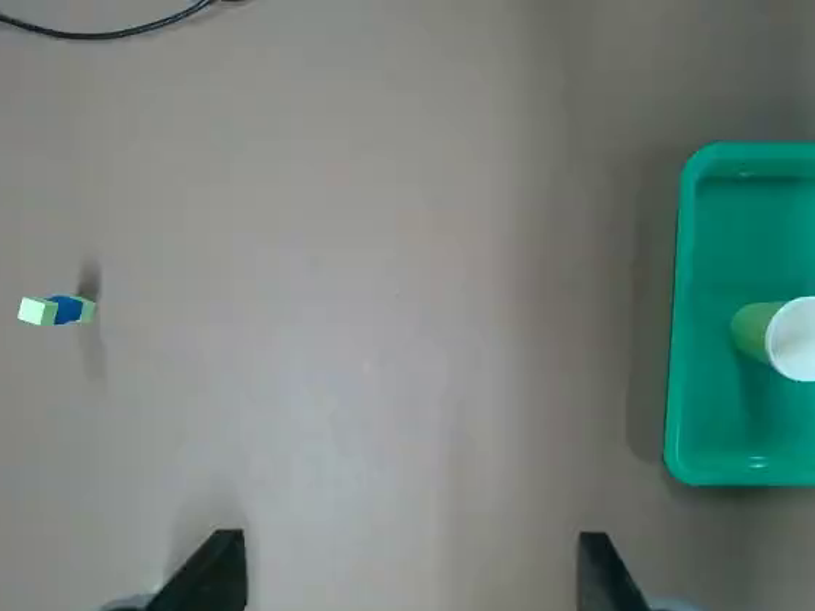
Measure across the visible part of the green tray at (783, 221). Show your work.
Actual size ≈ 33.3 cm
Edges: (785, 143), (785, 485)
Size in pixels = 485 - 143 = 342 px
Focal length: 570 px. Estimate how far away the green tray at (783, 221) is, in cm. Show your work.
Depth = focal length × actual size / size in pixels = 570 × 33.3 / 342 = 55.5 cm
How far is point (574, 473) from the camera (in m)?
0.594
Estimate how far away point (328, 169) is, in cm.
55.5
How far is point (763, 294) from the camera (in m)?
0.566
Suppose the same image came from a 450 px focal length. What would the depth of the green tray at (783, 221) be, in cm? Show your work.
Depth = focal length × actual size / size in pixels = 450 × 33.3 / 342 = 43.8 cm
